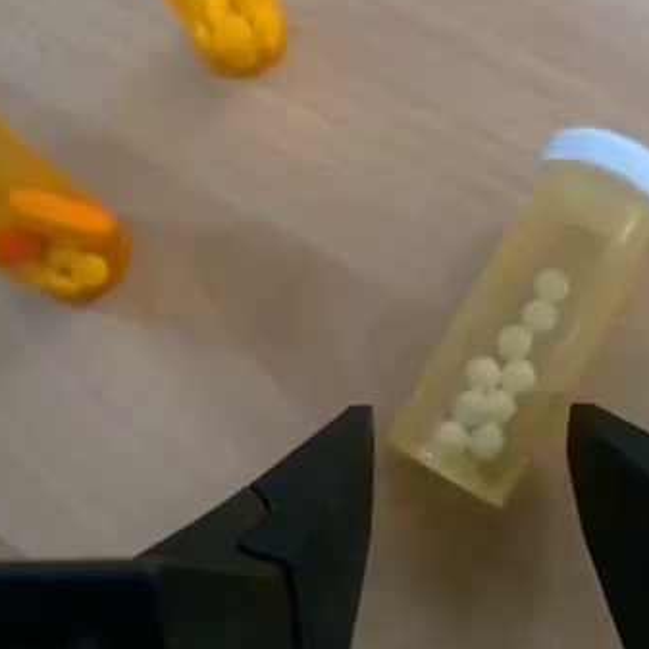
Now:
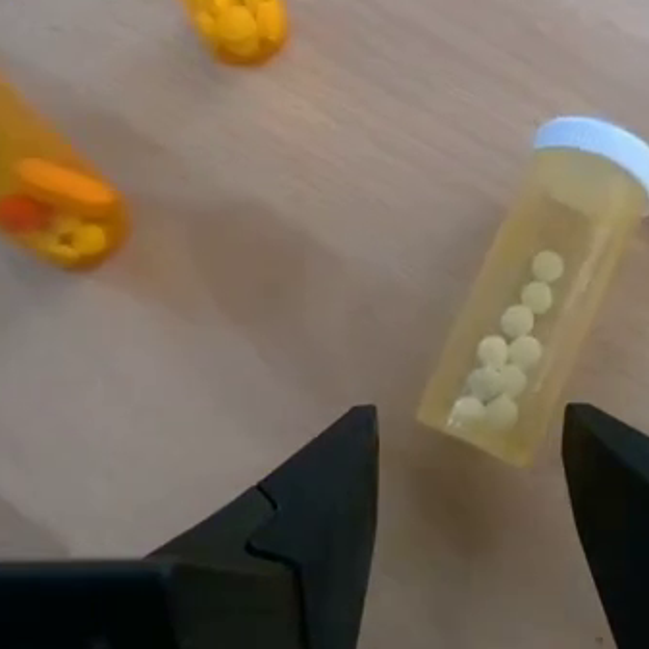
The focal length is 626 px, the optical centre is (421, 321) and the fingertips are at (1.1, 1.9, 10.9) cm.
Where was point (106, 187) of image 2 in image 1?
[105, 214]
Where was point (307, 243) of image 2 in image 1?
[316, 260]
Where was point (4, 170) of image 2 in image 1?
out of view
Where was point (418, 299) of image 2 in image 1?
[433, 309]
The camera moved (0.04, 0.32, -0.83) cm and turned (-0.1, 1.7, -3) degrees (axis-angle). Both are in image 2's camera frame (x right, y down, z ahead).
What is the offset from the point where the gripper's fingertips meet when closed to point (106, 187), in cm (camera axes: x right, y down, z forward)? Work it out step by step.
Match in image 1: (105, 214)
Lens distortion: small
Without the rotation = (105, 214) rotated by (0.1, -1.7, 3) degrees = (87, 194)
Parallax in x = 87 - 106 = -19 px
Pixels from centre = 87 - 421 = -334 px
Depth = (focal length · move right - pixels from centre · move ahead) / parallax = (626 · 0.04 - (-334) · (-0.83)) / (-19) = (25.04 - 277.22) / (-19) = -252.18 / (-19) = 13.3 cm
Right of the camera = (x - centre x) · depth / focal length = (106 - 421) · 13.3 / 626 = -6.7 cm
Down from the camera = (y - centre y) · depth / focal length = (187 - 321) · 13.3 / 626 = -2.8 cm
Offset = (right, down, depth) - fingertips = (-6.7, -2.8, 13.3) - (1.1, 1.9, 10.9) = (-7.8, -4.7, 2.4) cm
If I closed now, would that point be between the fingertips? no
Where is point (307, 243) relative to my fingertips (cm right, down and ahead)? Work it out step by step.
Match in image 1: (316, 260)
Lens distortion: small
Without the rotation = (316, 260) rotated by (0.1, -1.7, 3) degrees = (300, 253)
Parallax in y = 253 - 243 = 10 px
Pixels from centre = 253 - 321 = -68 px
Depth = (focal length · move down - pixels from centre · move ahead) / parallax = (626 · 0.32 - (-68) · (-0.83)) / 10 = (200.32 - 56.44) / 10 = 143.88 / 10 = 14.4 cm
Right of the camera = (x - centre x) · depth / focal length = (307 - 421) · 14.4 / 626 = -2.6 cm
Down from the camera = (y - centre y) · depth / focal length = (243 - 321) · 14.4 / 626 = -1.8 cm
Offset = (right, down, depth) - fingertips = (-2.6, -1.8, 14.4) - (1.1, 1.9, 10.9) = (-3.7, -3.7, 3.5) cm
If I closed now, would that point be between the fingertips? no
